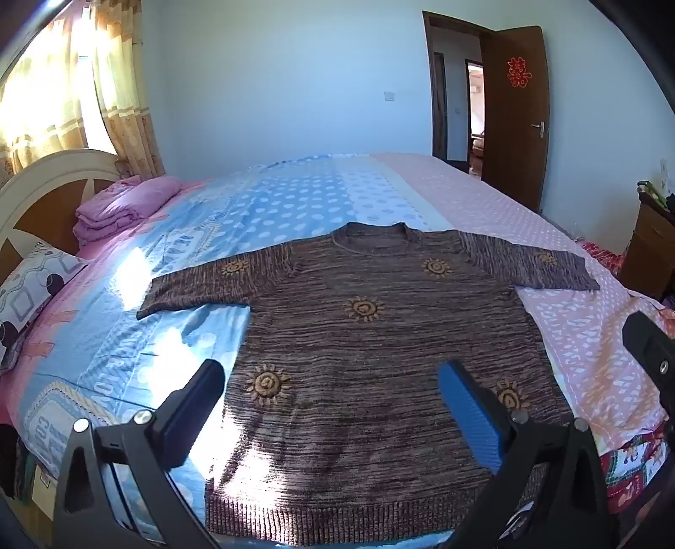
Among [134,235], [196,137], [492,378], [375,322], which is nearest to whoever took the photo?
[492,378]

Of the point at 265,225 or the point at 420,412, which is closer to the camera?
the point at 420,412

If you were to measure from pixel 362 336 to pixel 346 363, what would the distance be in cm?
4.6

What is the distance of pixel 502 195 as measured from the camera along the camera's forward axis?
0.75 meters

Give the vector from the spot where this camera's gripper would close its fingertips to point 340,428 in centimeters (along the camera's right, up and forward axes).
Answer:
(1.0, -10.4, 9.9)

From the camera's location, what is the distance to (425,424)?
0.735 feet

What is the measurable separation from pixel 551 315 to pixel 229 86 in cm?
267.6

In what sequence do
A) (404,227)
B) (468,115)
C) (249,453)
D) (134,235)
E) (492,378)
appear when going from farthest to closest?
(468,115) > (134,235) > (404,227) > (492,378) > (249,453)

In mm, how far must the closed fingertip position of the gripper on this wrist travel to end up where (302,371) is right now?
173

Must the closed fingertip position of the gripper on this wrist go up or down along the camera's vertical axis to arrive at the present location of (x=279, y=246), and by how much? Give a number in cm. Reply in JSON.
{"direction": "up", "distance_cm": 12.2}

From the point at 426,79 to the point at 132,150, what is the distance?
255.9 cm

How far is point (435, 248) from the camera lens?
1.531 feet

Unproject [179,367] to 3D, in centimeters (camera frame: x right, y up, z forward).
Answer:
(-20.5, -10.9, 29.8)

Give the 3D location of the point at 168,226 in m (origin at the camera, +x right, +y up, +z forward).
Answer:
(-0.565, 0.217, 0.761)

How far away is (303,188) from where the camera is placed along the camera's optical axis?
87.5 centimetres

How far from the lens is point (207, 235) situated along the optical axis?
0.65 meters

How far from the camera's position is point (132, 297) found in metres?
0.44

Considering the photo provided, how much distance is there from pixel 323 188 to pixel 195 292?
1.929 feet

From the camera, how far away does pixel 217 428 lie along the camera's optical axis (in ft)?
0.77

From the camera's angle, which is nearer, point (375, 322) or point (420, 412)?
point (420, 412)

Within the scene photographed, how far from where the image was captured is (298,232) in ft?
1.94

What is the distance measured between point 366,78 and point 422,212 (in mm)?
2059

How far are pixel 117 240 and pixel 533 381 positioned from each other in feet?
4.08

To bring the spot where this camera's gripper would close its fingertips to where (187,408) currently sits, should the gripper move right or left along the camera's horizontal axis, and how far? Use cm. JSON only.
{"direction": "left", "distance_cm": 4.8}

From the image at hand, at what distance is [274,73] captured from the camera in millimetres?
1684

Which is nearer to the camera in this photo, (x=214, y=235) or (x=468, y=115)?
(x=214, y=235)

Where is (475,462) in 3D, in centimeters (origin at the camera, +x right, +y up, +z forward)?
(14.5, -17.4, 18.3)
